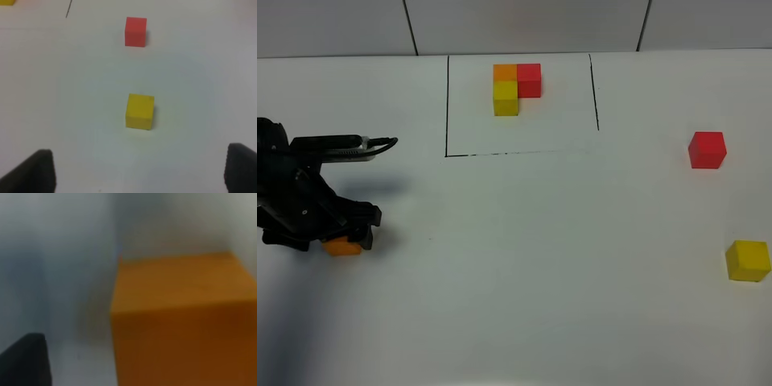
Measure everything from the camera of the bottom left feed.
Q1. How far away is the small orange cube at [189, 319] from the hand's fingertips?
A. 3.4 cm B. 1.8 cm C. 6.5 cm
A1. A

